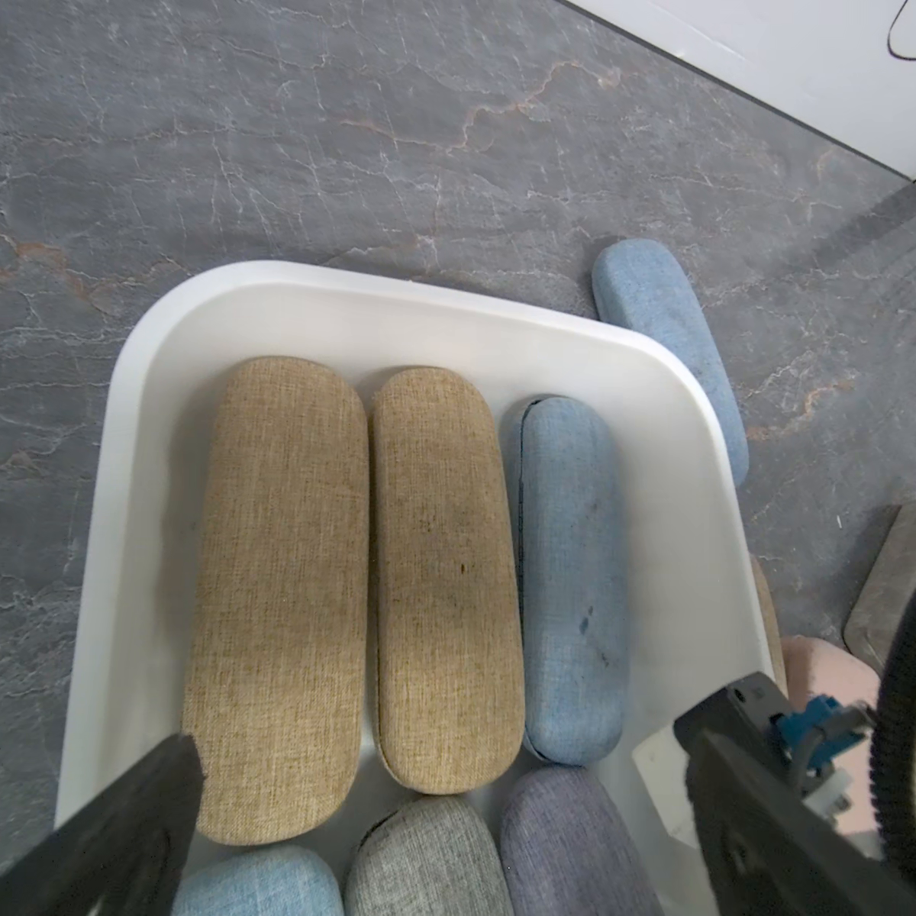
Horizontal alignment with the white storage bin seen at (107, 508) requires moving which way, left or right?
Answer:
Confirmed: left.
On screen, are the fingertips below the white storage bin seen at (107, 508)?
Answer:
Yes.
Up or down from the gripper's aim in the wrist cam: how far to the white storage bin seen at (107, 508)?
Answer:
About 1.6 centimeters up.
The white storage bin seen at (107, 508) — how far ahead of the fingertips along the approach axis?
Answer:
About 5.4 centimeters along the axis.
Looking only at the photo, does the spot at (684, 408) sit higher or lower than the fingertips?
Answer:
The spot at (684, 408) is higher in the photo.
